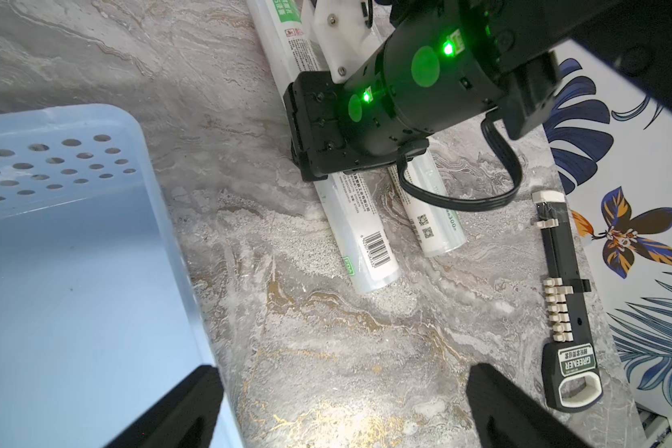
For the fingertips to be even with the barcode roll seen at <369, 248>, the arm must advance 15 cm.
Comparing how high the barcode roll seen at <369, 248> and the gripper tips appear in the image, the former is higher.
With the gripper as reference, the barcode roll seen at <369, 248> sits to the right.
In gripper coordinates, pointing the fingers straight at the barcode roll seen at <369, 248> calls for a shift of 2 cm to the right and 4 cm down.
